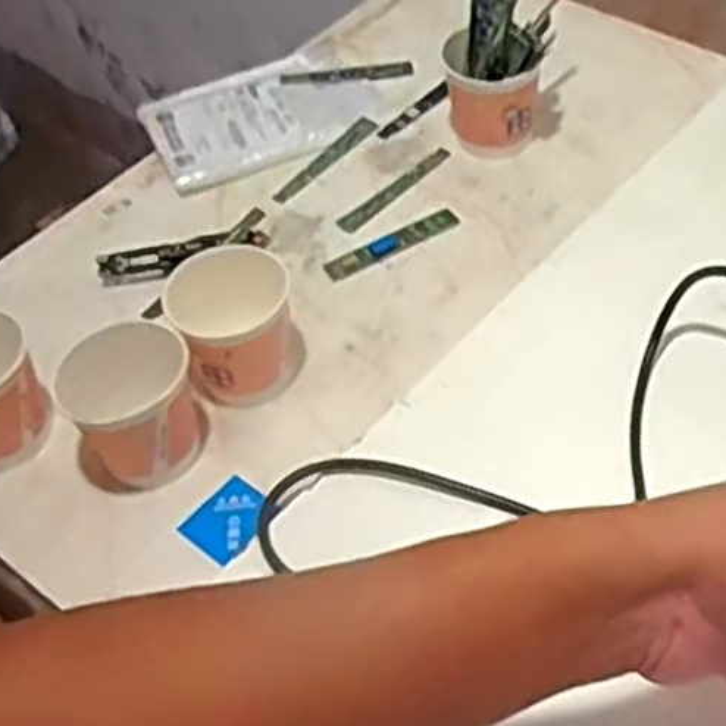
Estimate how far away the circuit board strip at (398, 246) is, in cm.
74.0
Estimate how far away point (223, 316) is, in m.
0.615
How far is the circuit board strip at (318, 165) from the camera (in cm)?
79.5
